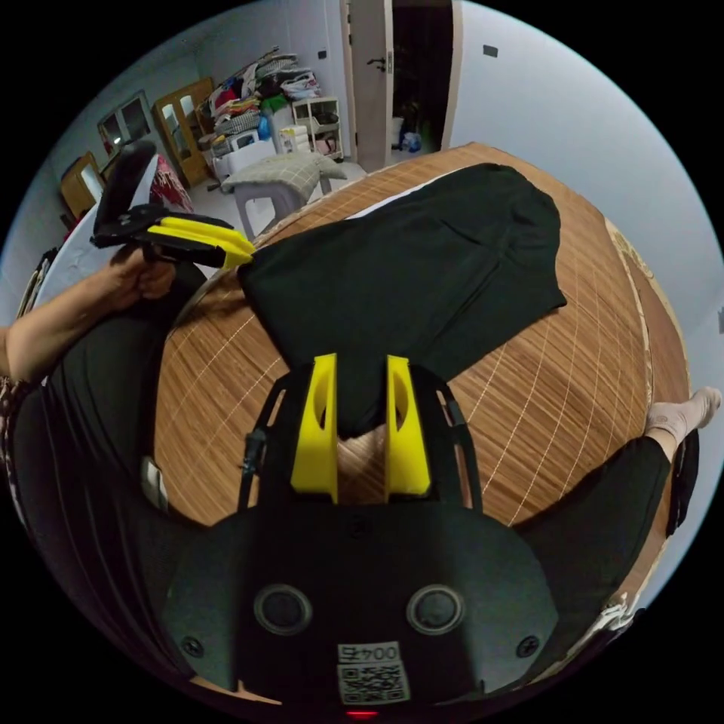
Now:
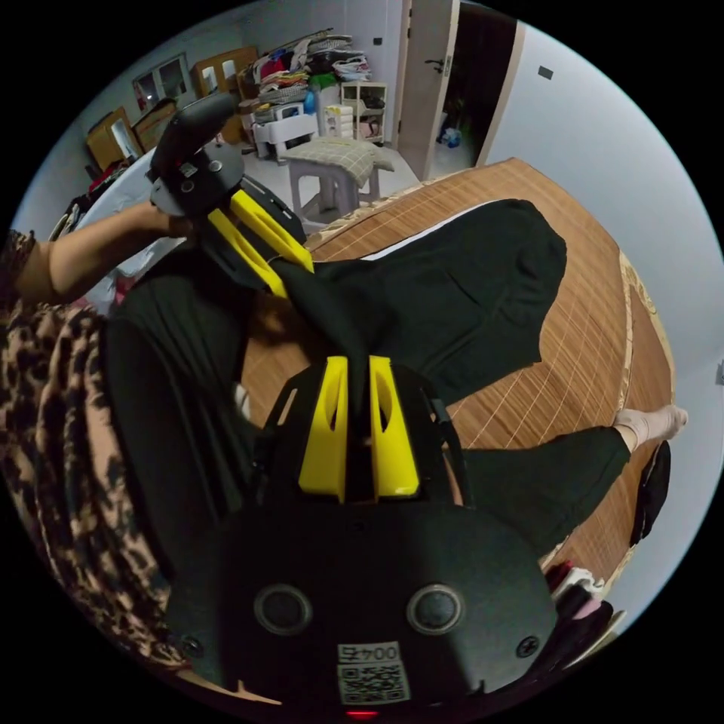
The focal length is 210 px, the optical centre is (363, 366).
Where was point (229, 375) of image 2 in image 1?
[134, 452]
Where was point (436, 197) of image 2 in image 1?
[379, 186]
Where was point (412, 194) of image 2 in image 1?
[348, 188]
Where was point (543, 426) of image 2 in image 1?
[566, 470]
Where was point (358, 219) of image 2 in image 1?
[276, 230]
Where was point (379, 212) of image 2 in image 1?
[303, 216]
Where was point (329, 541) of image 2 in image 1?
on the gripper
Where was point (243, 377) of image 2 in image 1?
[155, 451]
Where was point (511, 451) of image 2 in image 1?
[521, 523]
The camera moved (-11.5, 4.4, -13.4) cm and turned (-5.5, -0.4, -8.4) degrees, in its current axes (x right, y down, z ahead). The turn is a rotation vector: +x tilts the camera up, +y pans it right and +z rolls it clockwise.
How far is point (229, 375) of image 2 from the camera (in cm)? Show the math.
In image 1: (134, 452)
Lens distortion: too large to triangulate
Depth by eye ≈ 32.2 cm
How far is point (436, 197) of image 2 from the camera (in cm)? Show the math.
In image 1: (379, 186)
Lens distortion: too large to triangulate
Depth by eye ≈ 50.2 cm
